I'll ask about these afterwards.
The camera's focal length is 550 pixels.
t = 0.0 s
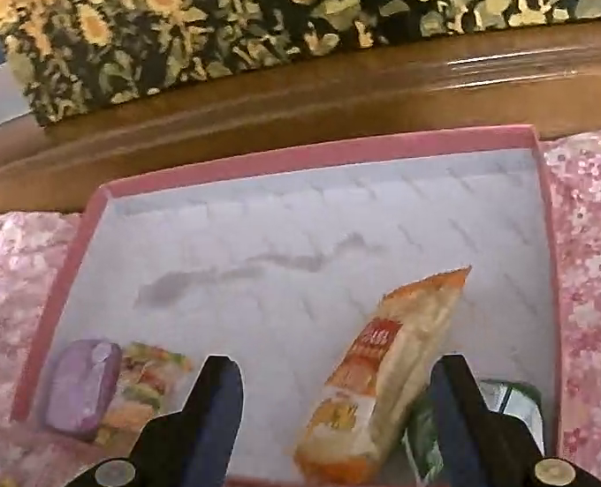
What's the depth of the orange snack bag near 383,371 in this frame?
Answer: about 20.5 cm
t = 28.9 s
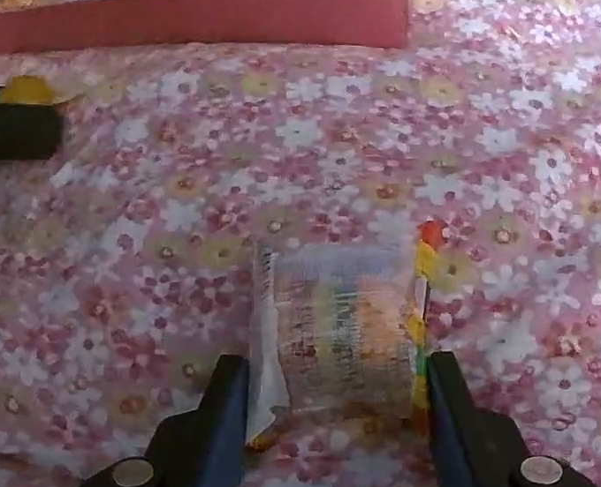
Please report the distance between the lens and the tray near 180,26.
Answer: about 20.1 cm
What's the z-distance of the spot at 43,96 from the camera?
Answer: about 18.7 cm
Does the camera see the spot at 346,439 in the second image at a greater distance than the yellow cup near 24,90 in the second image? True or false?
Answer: false
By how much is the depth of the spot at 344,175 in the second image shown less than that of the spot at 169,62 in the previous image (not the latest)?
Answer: 18.9 cm
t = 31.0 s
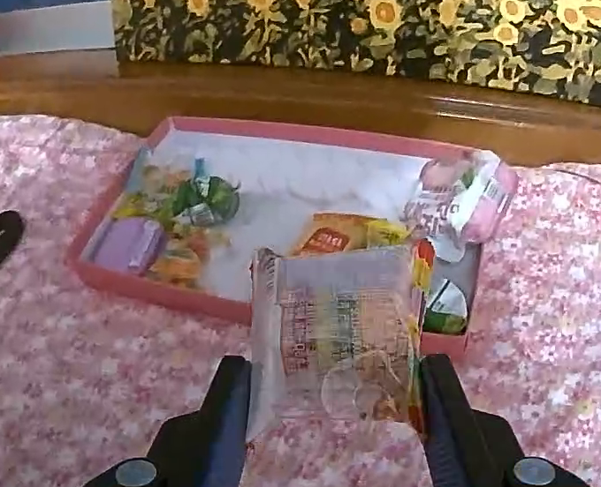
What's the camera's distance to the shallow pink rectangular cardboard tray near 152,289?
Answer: about 35.1 cm
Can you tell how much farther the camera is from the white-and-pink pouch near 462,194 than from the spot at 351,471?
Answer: about 6.3 cm
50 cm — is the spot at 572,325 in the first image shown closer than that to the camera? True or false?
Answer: true
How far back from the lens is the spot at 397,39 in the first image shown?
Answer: about 29.2 cm
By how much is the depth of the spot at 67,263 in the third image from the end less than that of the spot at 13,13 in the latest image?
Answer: 29.2 cm
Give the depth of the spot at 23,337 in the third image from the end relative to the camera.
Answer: about 35.2 cm
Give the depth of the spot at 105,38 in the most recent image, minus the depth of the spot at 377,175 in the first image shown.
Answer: 29.0 cm
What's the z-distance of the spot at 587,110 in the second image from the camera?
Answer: about 15.6 cm
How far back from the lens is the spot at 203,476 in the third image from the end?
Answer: about 8.7 cm
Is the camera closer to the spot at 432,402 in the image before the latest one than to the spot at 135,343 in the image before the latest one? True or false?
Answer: true
